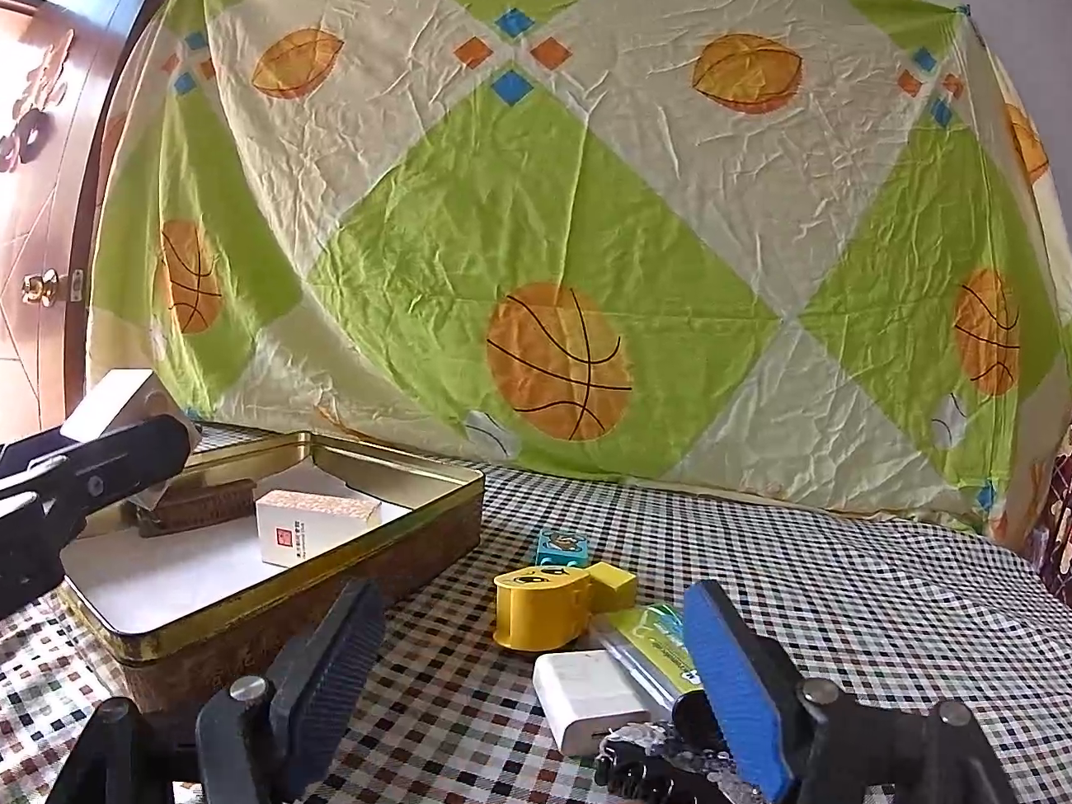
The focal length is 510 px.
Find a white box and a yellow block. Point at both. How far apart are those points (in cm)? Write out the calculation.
White box: pixel (587, 698), depth ≈ 18.6 cm
Yellow block: pixel (541, 600), depth ≈ 23.1 cm
Gap in the image plane ≈ 3.4 cm
Depth gap = 23.1 − 18.6 = 4.5 cm
Distance = √(gap in the image plane² + depth gap²) = √(3.4² + 4.5²) = 5.6 cm
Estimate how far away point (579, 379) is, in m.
0.519
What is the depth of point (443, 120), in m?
0.474
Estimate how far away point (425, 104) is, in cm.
47.1
